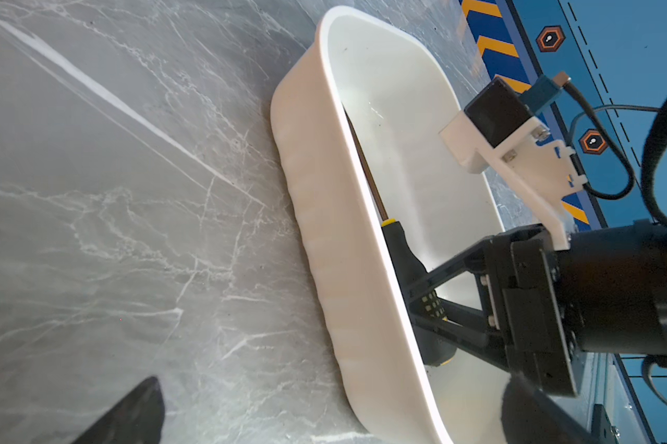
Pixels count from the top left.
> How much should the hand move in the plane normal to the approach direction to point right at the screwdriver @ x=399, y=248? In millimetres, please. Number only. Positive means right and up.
46, -57
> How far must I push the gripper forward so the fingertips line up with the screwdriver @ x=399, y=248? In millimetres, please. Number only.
150
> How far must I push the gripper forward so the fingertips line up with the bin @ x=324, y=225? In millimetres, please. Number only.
101
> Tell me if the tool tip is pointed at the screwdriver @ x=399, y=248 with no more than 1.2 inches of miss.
no
